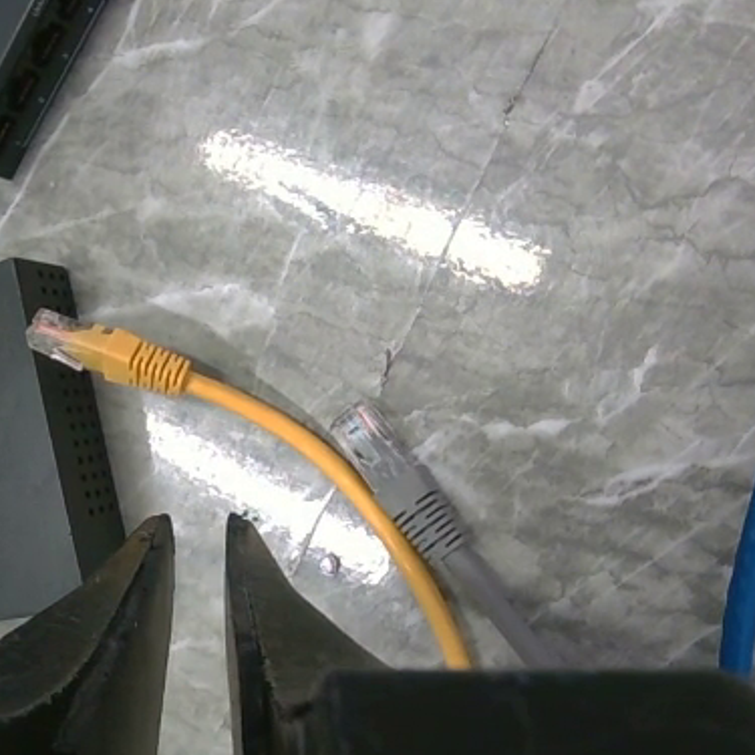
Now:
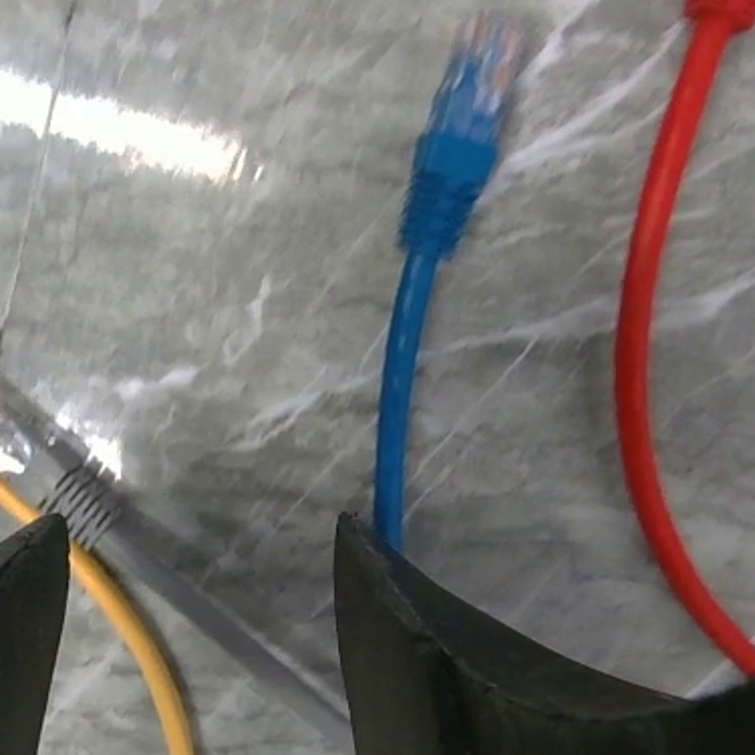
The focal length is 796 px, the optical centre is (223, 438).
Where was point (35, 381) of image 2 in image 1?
[411, 409]
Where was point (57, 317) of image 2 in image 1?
[444, 357]
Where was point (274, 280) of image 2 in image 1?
[661, 352]
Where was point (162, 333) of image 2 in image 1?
[539, 384]
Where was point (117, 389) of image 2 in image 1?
[486, 428]
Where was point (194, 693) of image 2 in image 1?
hidden
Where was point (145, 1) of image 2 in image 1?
[584, 97]
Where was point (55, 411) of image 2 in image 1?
[424, 438]
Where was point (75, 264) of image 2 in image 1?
[470, 314]
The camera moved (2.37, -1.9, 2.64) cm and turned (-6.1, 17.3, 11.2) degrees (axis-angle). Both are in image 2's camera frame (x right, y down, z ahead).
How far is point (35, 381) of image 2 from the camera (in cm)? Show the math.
Same point in image 1: (411, 409)
Lens distortion: small
With the camera's turn undone = (411, 409) rotated by (6.1, -17.3, -11.2) degrees = (152, 313)
Shift in x = 152 - 35 = 117 px
Pixels from centre = 152 - 223 = -71 px
Depth = (focal length * move right - pixels from centre * move ahead) / shift = (796 * 2.37 - (-71) * 2.64) / 117 = (1886.52 - (-187.44)) / 117 = 2073.96 / 117 = 17.7 cm
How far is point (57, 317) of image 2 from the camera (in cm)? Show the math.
Same point in image 1: (444, 357)
Lens distortion: small
With the camera's turn undone = (444, 357) rotated by (6.1, -17.3, -11.2) degrees = (173, 256)
Shift in x = 173 - 57 = 116 px
Pixels from centre = 173 - 223 = -50 px
Depth = (focal length * move right - pixels from centre * move ahead) / shift = (796 * 2.37 - (-50) * 2.64) / 116 = (1886.52 - (-132)) / 116 = 2018.52 / 116 = 17.4 cm
